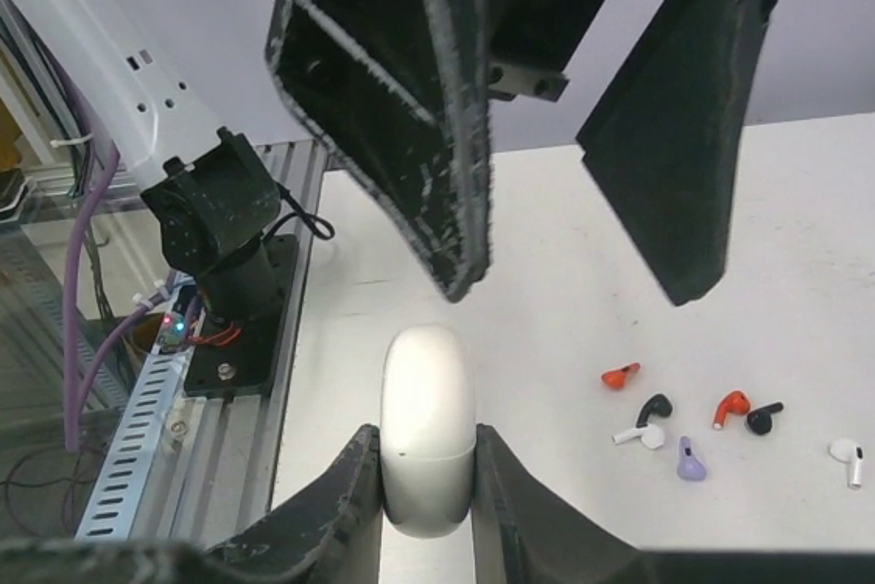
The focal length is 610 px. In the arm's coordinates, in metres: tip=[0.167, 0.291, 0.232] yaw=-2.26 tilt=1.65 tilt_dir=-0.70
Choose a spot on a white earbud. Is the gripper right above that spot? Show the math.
White earbud: pixel (843, 449)
Where the gripper would land: (429, 438)
Offset right in the image ≈ 0.236 m
Offset up in the image ≈ 0.134 m
Image right, in the arm's axes = (cos(yaw), sin(yaw)) = (cos(-2.26), sin(-2.26)) = (-0.636, -0.772)
Image up, in the arm's axes = (-sin(yaw), cos(yaw)) = (0.772, -0.636)
Move = offset right × image right + offset up × image up = 0.236 × (-0.636, -0.772) + 0.134 × (0.772, -0.636) = (-0.047, -0.267) m
Goal = tip + move = (0.167, 0.291) + (-0.047, -0.267) = (0.120, 0.024) m
Distance to move = √((-0.047)² + (-0.267)²) = 0.271 m
Lined up (within 0.02 m)? 0.271 ≥ 0.02, so no
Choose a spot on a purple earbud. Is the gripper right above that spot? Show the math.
Purple earbud: pixel (690, 471)
Where the gripper would land: (429, 438)
Offset right in the image ≈ 0.139 m
Offset up in the image ≈ 0.122 m, ignoring height (the point only appears below the landing spot because of the viewpoint)
Image right, in the arm's axes = (cos(yaw), sin(yaw)) = (cos(-2.26), sin(-2.26)) = (-0.636, -0.772)
Image up, in the arm's axes = (-sin(yaw), cos(yaw)) = (0.772, -0.636)
Move = offset right × image right + offset up × image up = 0.139 × (-0.636, -0.772) + 0.122 × (0.772, -0.636) = (0.006, -0.185) m
Goal = tip + move = (0.167, 0.291) + (0.006, -0.185) = (0.173, 0.106) m
Distance to move = √(0.006² + (-0.185)²) = 0.185 m
Lined up (within 0.02 m)? 0.185 ≥ 0.02, so no
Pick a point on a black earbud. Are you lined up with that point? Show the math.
Black earbud: pixel (760, 418)
Where the gripper would land: (429, 438)
Offset right in the image ≈ 0.194 m
Offset up in the image ≈ 0.158 m
Image right, in the arm's axes = (cos(yaw), sin(yaw)) = (cos(-2.26), sin(-2.26)) = (-0.636, -0.772)
Image up, in the arm's axes = (-sin(yaw), cos(yaw)) = (0.772, -0.636)
Move = offset right × image right + offset up × image up = 0.194 × (-0.636, -0.772) + 0.158 × (0.772, -0.636) = (-0.001, -0.250) m
Goal = tip + move = (0.167, 0.291) + (-0.001, -0.250) = (0.166, 0.041) m
Distance to move = √((-0.001)² + (-0.250)²) = 0.250 m
Lined up (within 0.02 m)? 0.250 ≥ 0.02, so no
